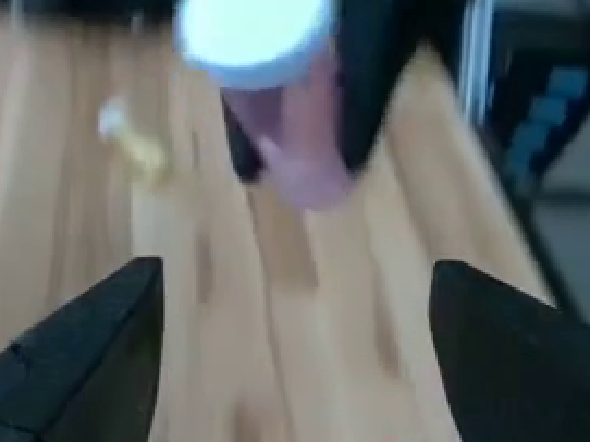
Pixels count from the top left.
I'd like to know how much farther point 545,238 is than point 105,253 from where the camera is. Answer in millimetres. Number only. 124
I'd like to know how much farther point 375,20 is than point 575,373 from where the camera is. Answer in millimetres. Number only. 109
I'd like to know how much farther point 85,255 is than point 554,419 from where the camera is. Answer in millimetres. Number only. 398
From the camera, how far is point 379,286 in millimetres? Number only. 523
